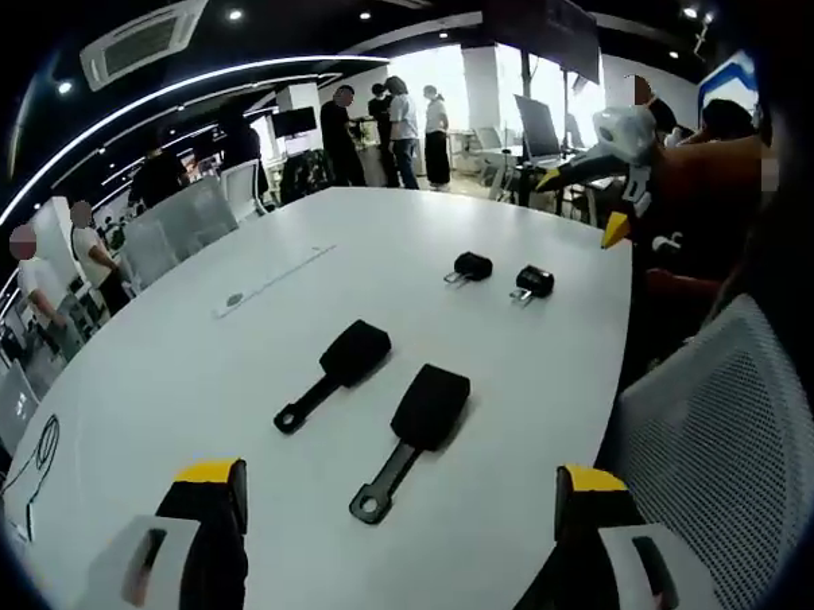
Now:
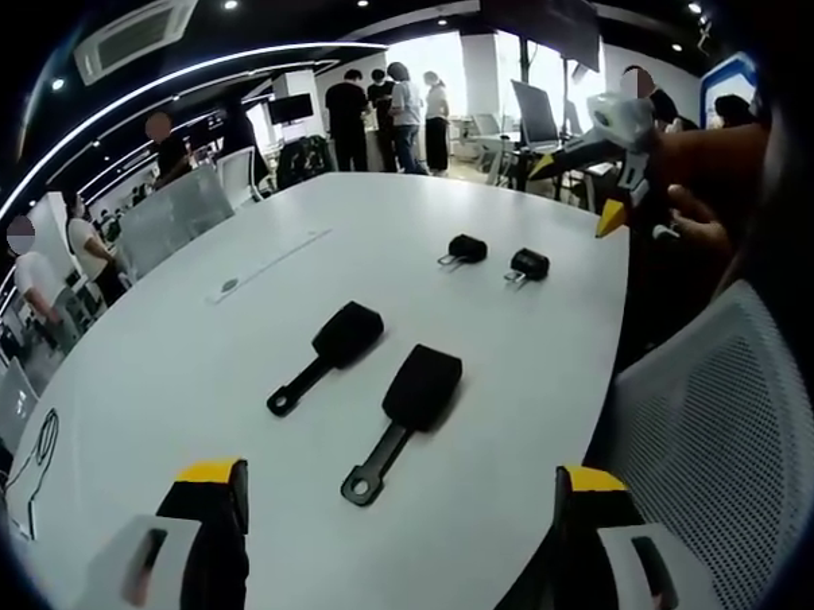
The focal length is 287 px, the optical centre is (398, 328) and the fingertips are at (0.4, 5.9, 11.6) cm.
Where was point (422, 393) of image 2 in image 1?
[430, 413]
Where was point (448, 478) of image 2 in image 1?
[456, 496]
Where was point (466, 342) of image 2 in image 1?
[473, 360]
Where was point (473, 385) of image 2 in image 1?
[481, 405]
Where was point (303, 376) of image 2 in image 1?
[311, 394]
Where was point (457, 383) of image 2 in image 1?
[465, 402]
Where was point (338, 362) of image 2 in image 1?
[346, 381]
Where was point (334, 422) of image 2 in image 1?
[342, 440]
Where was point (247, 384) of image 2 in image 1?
[252, 399]
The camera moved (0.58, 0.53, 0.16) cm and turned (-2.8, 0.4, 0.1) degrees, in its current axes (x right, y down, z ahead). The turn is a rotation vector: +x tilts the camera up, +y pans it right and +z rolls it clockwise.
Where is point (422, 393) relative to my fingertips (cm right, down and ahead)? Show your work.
Match in image 1: (430, 413)
Lens distortion: small
Without the rotation = (430, 413) rotated by (2.8, -0.4, -0.1) degrees = (428, 398)
Shift in x = 428 - 422 = 6 px, too small to triangulate
Depth ~ 23.7 cm
Right of the camera = (x - centre x) * depth / focal length = (422 - 398) * 23.7 / 287 = 2.0 cm
Down from the camera = (y - centre y) * depth / focal length = (393 - 328) * 23.7 / 287 = 5.4 cm
Offset = (right, down, depth) - fingertips = (2.0, 5.4, 23.7) - (0.4, 5.9, 11.6) = (1.6, -0.5, 12.1) cm
Would closing now pinch that exact spot? no
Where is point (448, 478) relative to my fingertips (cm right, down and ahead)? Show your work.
Match in image 1: (456, 496)
Lens distortion: too large to triangulate
Depth ~ 20.8 cm
Right of the camera ~ 4.0 cm
Down from the camera ~ 12.2 cm
Offset = (right, down, depth) - fingertips = (4.0, 12.2, 20.8) - (0.4, 5.9, 11.6) = (3.6, 6.3, 9.2) cm
Would closing now pinch that exact spot? no
